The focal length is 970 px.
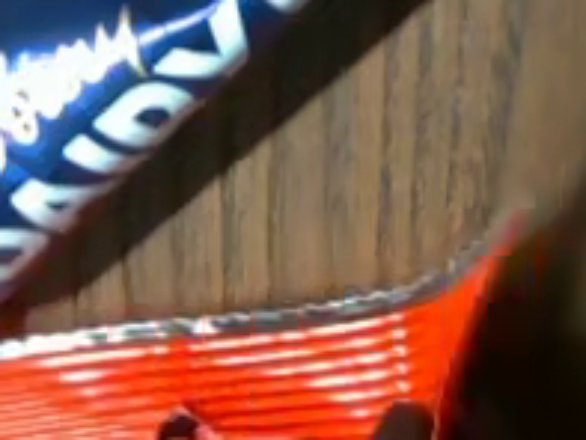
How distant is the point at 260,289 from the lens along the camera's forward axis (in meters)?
0.120

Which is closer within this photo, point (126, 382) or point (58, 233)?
point (58, 233)

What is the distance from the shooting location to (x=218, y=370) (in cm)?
12.1

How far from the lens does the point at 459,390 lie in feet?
0.388

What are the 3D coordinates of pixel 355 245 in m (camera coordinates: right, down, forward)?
(0.008, 0.003, 0.116)

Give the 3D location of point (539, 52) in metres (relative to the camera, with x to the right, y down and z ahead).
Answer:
(0.027, -0.018, 0.103)

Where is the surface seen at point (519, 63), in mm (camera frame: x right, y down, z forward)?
(25, -17, 103)

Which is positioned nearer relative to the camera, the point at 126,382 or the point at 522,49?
the point at 522,49

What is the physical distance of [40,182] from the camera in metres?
0.094

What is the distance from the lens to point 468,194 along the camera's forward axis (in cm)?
11.1

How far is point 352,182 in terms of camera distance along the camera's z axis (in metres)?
0.113

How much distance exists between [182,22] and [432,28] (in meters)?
0.032

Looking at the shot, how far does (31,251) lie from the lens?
3.97 inches

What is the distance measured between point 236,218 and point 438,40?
1.28 inches

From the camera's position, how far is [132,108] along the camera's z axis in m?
0.089

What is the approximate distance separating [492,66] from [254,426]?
52 mm

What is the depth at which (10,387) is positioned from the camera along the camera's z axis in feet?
0.413

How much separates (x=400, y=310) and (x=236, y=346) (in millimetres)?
20

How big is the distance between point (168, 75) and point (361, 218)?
0.036 meters
